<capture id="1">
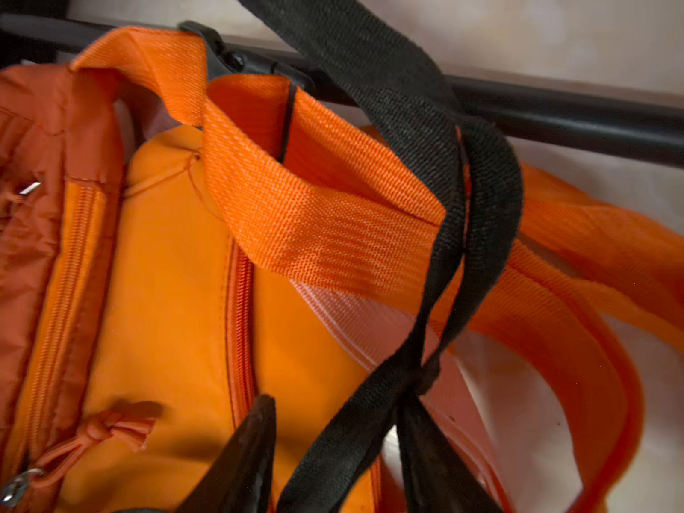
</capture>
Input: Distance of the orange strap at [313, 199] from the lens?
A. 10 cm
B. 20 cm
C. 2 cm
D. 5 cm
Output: A
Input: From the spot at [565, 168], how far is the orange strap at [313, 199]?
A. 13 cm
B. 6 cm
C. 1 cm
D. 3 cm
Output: A
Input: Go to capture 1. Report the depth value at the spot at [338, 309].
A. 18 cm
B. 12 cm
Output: B
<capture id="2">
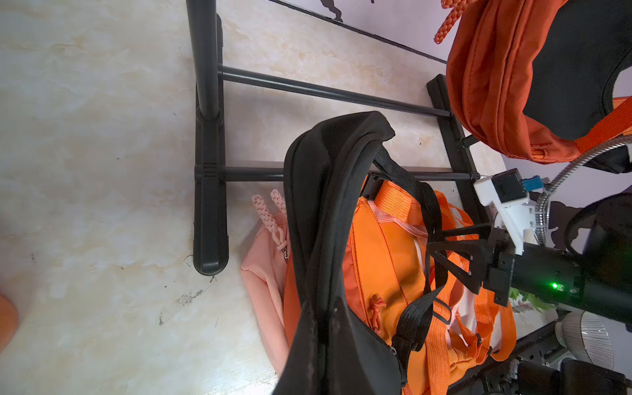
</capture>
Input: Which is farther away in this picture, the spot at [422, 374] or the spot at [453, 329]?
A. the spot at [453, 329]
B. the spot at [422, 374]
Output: A
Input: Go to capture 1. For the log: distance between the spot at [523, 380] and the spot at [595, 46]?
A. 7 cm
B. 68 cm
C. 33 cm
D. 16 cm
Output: D
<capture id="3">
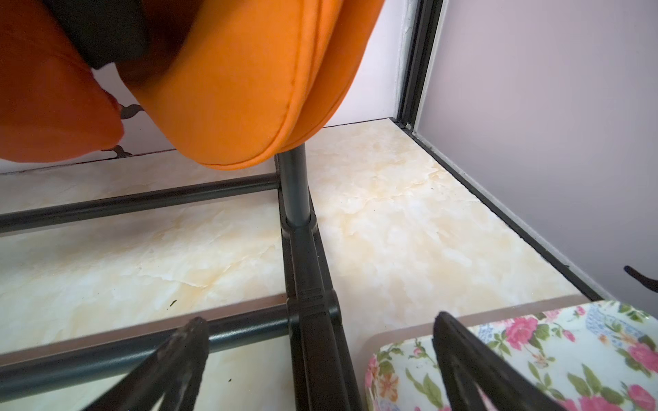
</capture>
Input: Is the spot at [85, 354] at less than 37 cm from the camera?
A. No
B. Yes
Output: B
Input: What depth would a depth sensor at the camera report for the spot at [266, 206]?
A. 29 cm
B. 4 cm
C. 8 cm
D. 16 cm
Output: A
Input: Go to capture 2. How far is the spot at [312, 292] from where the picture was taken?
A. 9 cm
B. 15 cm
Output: A
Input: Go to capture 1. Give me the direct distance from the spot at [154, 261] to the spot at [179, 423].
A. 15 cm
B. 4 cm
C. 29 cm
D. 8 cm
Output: D
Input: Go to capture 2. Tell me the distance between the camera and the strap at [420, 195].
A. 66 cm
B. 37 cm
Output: B
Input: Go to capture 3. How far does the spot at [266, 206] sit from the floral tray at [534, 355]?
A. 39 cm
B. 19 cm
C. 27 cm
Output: C
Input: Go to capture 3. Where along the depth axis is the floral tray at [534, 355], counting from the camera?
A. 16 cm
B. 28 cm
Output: A
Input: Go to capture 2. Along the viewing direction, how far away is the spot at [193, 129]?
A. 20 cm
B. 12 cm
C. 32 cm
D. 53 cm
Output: C
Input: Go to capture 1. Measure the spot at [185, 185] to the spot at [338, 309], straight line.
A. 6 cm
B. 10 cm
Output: B
